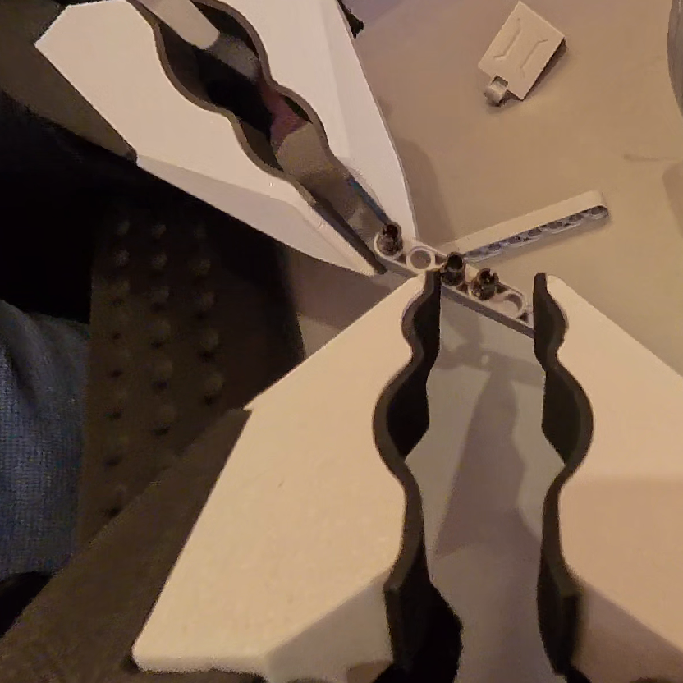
When point (612, 488) and point (228, 5) are compared by distance to the camera, the closer is point (612, 488).
In this image, the depth of point (361, 494) is roughly 8 centimetres.
The estimated depth of point (454, 500) from the camera is 21 centimetres.
For point (510, 30) versus point (435, 674), closer to the camera is point (435, 674).
The estimated depth of point (369, 598) from the camera is 7 centimetres.
